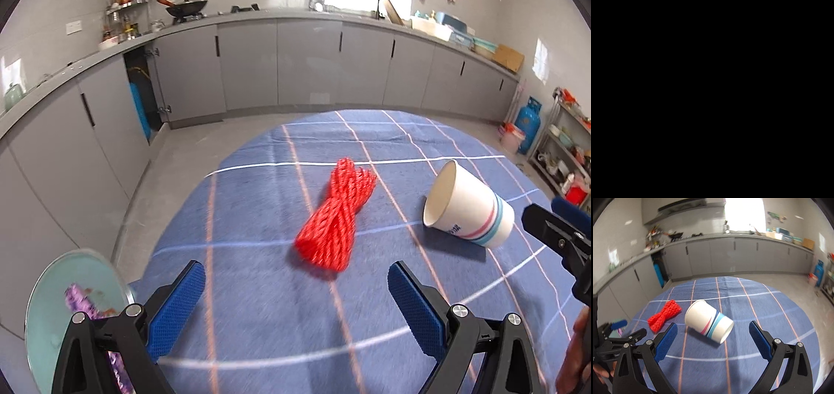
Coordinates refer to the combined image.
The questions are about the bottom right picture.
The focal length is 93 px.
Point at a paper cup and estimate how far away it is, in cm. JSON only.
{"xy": [708, 321], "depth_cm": 16.5}
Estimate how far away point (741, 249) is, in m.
1.396
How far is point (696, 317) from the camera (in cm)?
17.3
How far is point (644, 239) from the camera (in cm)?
132.7
